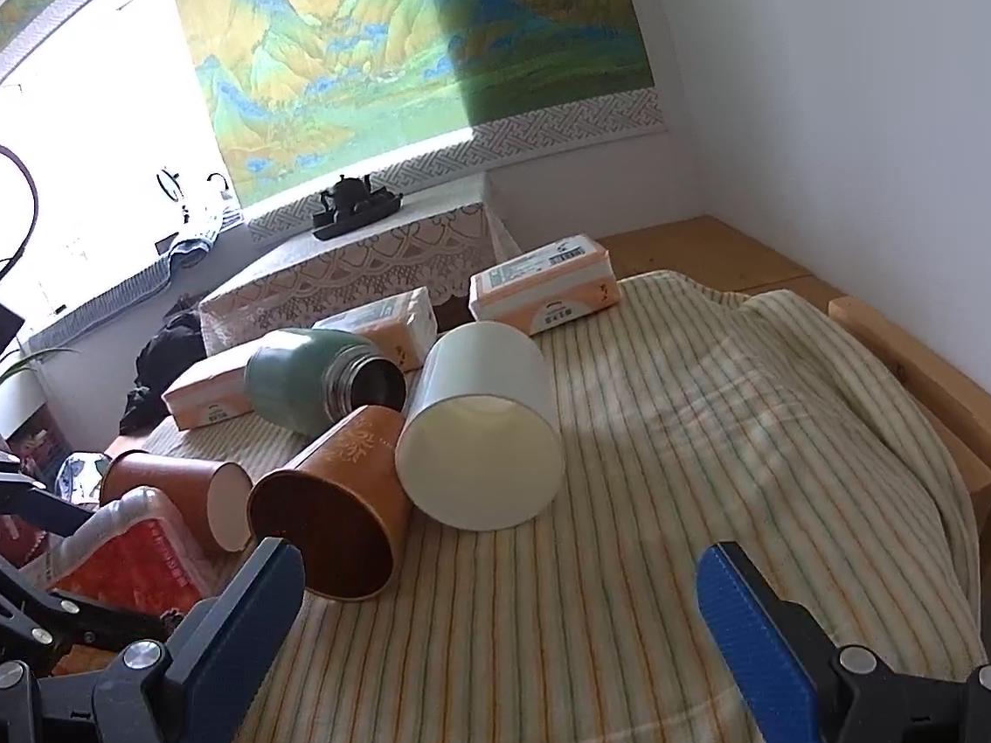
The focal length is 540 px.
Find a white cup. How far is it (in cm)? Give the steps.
Location: (478, 454)
Opposite edges: (399, 438), (556, 415)
Apparent size = √((556 - 399)² + (438 - 415)²) = 159 px
Actual size ≈ 6.8 cm
Distance from the camera = focal length × actual size / apparent size = 540 × 6.8 / 159 = 23.1 cm
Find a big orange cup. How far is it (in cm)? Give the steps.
Location: (299, 501)
Opposite edges: (307, 446), (396, 570)
Apparent size = √((396 - 307)² + (570 - 446)²) = 153 px
Actual size ≈ 6.8 cm
Distance from the camera = focal length × actual size / apparent size = 540 × 6.8 / 153 = 24.0 cm
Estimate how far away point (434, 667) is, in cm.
19.2
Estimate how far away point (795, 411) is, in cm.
24.8
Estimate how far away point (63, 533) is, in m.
0.20
